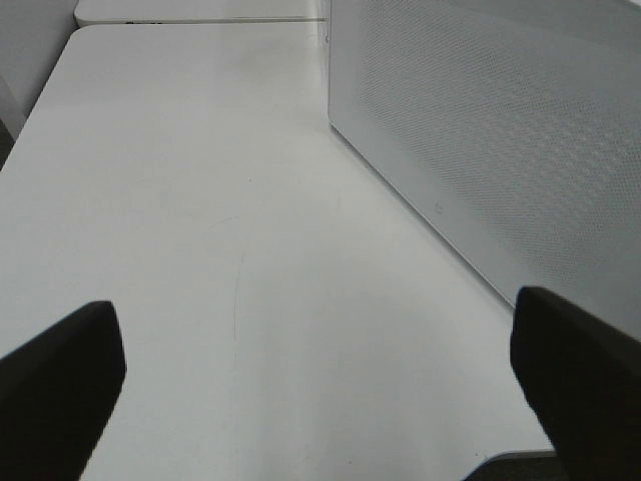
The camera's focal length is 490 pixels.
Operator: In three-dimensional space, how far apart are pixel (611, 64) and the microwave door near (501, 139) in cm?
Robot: 9.3
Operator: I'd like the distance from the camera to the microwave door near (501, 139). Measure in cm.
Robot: 33.7
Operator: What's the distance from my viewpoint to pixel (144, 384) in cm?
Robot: 36.7
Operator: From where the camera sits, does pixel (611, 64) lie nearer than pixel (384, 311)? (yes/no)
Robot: Yes
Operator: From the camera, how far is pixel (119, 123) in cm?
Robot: 56.4
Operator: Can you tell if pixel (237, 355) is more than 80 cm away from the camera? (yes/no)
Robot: No
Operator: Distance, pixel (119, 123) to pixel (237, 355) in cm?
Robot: 32.4
